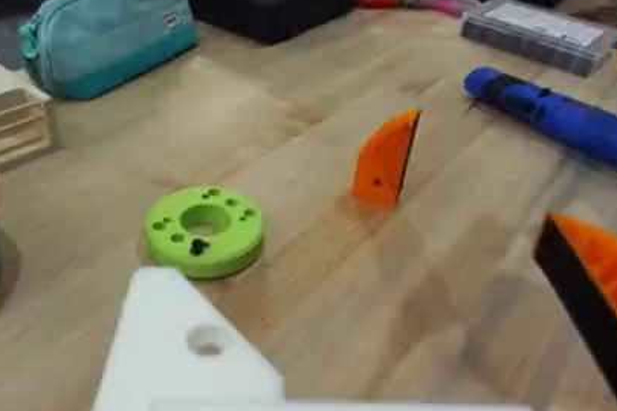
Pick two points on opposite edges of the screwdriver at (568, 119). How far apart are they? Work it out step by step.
Real size ≈ 4.2 cm
Edges: (560, 141), (576, 102)
Apparent size = sqrt((576 - 560)^2 + (141 - 102)^2) = 42 px
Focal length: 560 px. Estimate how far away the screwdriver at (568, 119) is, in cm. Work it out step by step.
Depth = focal length * real size / apparent size = 560 * 4.2 / 42 = 56.0 cm
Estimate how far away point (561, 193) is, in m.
0.517
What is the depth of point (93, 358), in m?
0.337
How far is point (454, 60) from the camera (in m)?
0.752
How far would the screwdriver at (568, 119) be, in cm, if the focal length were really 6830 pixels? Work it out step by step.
Depth = focal length * real size / apparent size = 6830 * 4.2 / 42 = 683.0 cm
